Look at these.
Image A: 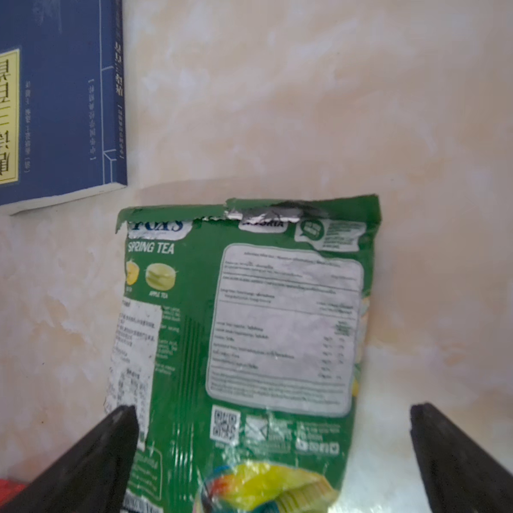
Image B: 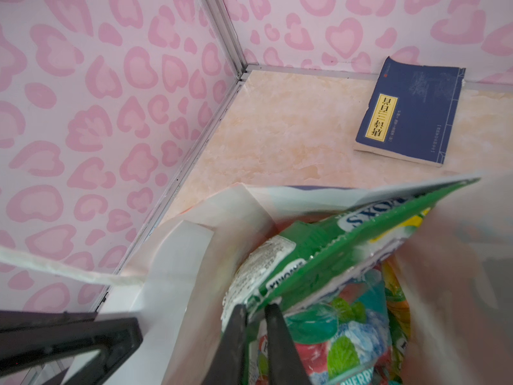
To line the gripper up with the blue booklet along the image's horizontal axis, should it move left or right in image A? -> left
